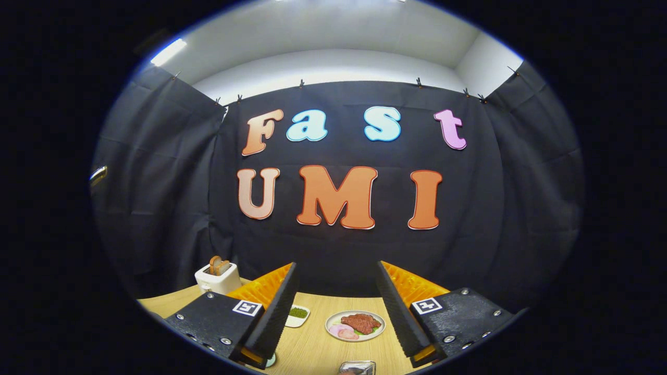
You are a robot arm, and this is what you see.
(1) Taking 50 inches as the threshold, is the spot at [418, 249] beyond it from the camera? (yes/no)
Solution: No.
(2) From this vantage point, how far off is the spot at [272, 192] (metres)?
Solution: 0.847 metres.
